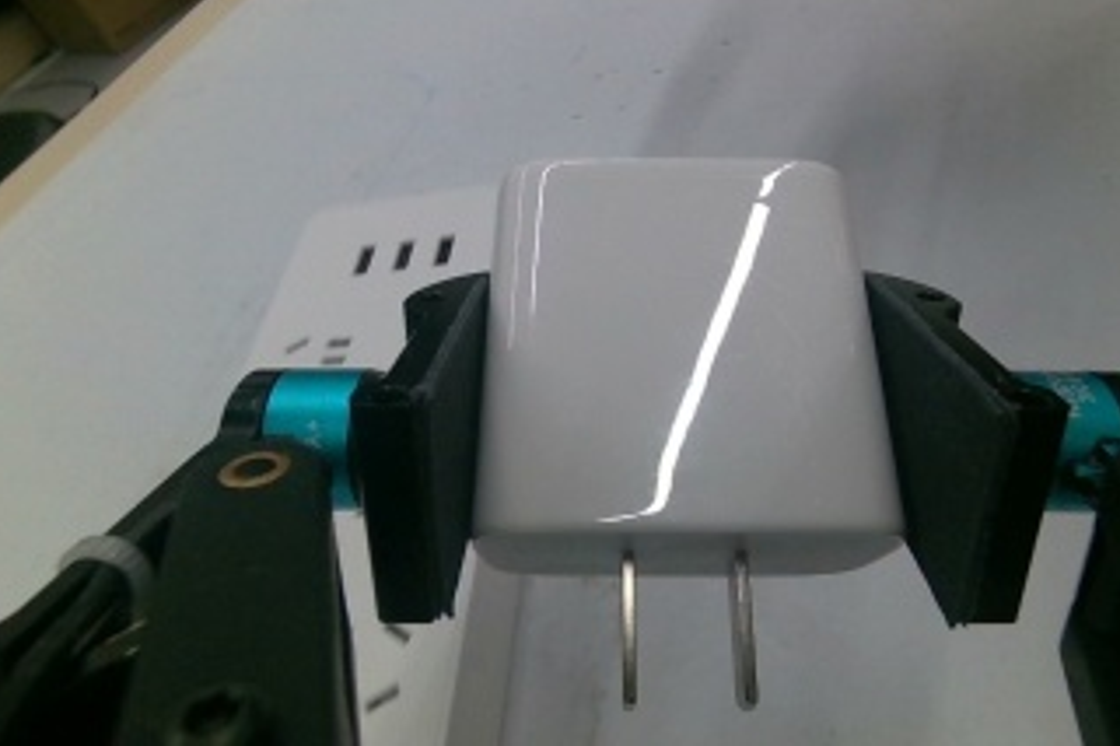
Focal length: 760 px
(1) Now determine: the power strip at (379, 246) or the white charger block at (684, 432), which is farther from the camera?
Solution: The power strip
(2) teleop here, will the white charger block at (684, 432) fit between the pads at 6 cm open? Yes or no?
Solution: Yes
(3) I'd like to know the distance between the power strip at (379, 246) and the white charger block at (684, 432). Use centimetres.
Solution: 18.6 cm
